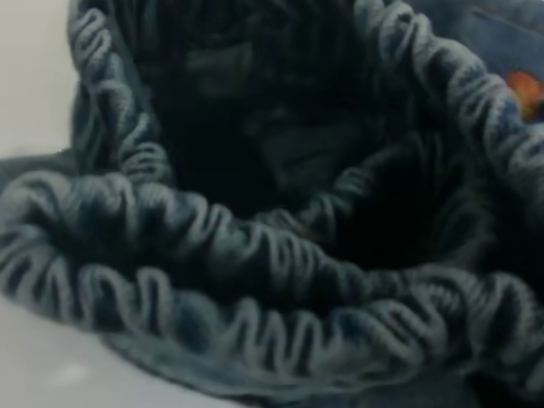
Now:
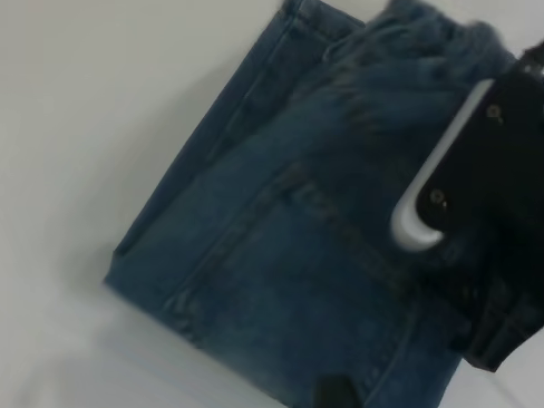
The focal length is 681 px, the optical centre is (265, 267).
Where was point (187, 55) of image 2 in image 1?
out of view
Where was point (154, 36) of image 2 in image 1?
out of view
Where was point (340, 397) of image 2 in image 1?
on the gripper
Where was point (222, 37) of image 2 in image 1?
out of view
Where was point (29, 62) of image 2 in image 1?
out of view
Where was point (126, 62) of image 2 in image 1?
out of view
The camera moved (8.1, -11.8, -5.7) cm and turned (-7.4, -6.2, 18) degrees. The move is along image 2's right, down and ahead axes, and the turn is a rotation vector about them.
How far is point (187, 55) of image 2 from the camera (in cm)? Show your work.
Match in image 1: out of view, so can't triangulate
Depth by eye ≈ 43.3 cm
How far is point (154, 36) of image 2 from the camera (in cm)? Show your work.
Match in image 1: out of view, so can't triangulate
Depth by eye ≈ 43.2 cm
